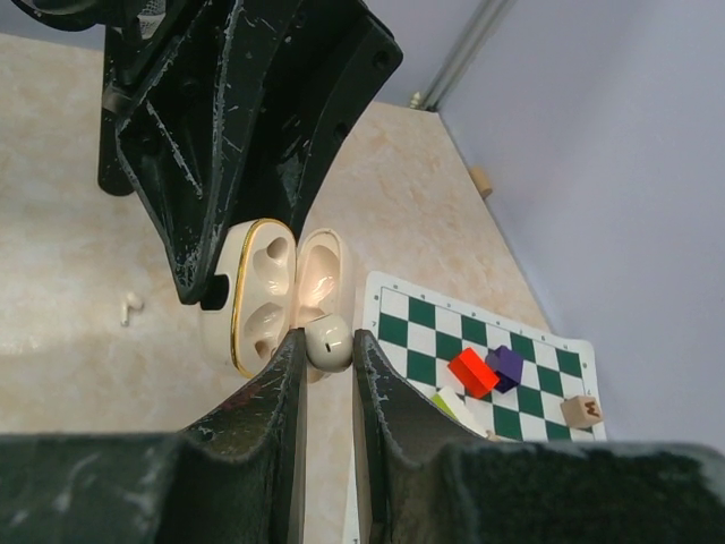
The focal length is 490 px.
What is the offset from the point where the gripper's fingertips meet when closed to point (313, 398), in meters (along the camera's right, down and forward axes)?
(-0.039, 0.100, 0.323)

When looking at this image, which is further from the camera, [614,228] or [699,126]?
[614,228]

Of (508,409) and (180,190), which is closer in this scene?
(180,190)

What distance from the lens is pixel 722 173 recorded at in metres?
0.537

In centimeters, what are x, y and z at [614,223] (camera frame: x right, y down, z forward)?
(32.5, -6.2, 63.9)

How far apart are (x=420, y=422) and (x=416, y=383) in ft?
1.512

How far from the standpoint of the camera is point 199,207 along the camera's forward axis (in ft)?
0.560

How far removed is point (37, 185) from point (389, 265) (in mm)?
391

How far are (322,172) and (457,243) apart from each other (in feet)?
1.731

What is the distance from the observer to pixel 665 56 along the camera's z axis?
58.6cm

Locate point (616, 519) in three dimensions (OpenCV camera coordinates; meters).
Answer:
(0.016, 0.016, 0.031)

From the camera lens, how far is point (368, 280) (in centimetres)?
58.7

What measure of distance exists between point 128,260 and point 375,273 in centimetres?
27.5

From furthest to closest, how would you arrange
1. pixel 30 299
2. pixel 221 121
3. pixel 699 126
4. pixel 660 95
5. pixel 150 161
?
pixel 660 95 → pixel 699 126 → pixel 30 299 → pixel 150 161 → pixel 221 121

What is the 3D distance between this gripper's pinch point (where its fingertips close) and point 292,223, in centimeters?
5.8

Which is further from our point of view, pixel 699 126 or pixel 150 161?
pixel 699 126

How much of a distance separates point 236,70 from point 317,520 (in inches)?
14.62

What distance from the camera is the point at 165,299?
461 mm

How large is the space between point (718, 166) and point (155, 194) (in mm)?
592

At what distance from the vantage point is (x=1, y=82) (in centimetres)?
51.9

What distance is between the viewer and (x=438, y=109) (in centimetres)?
92.4

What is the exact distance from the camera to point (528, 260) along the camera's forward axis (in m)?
0.748

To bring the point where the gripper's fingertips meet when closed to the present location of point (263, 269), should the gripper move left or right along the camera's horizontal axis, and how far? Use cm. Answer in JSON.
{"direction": "left", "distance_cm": 2.5}

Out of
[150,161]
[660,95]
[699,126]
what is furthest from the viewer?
[660,95]

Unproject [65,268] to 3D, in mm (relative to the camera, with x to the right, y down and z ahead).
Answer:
(-272, -4, 436)

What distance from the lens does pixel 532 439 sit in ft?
1.830

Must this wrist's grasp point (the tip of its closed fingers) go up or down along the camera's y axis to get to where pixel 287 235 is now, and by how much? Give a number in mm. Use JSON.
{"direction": "up", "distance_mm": 34}
